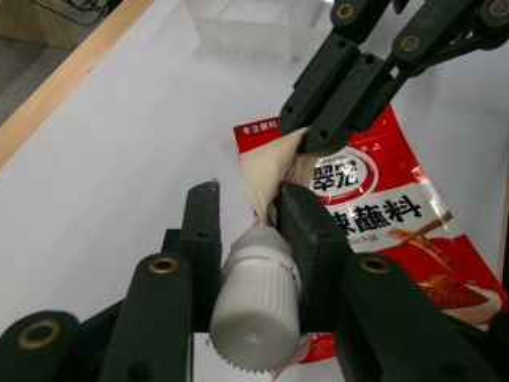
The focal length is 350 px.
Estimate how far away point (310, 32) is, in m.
0.380
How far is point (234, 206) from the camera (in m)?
0.328
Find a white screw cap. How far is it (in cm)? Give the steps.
Location: (255, 330)
Endpoints: (218, 299), (296, 299)
Size in the image = 296 − 218 = 78 px
Actual size ≈ 1.8 cm
Distance from the camera = focal length × actual size / size in the image = 350 × 1.8 / 78 = 8.1 cm
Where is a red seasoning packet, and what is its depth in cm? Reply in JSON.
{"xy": [369, 183], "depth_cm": 31.2}
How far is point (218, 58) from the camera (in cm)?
45.1
